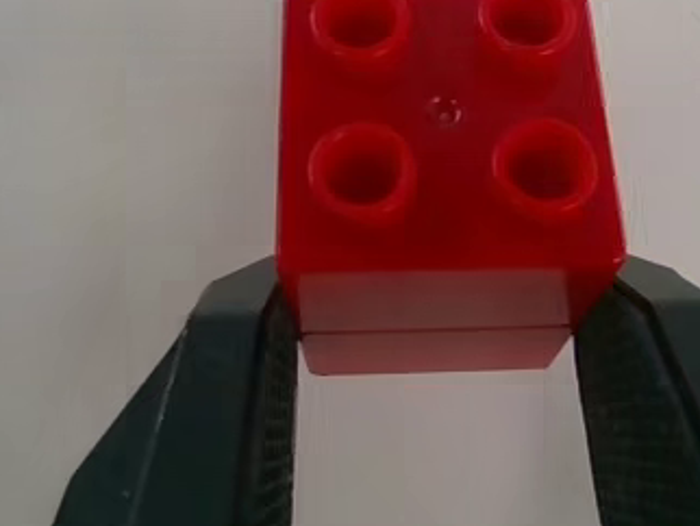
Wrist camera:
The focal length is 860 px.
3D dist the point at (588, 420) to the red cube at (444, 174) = 0.03 meters
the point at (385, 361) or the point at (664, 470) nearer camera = the point at (664, 470)
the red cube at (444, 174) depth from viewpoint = 0.08 meters
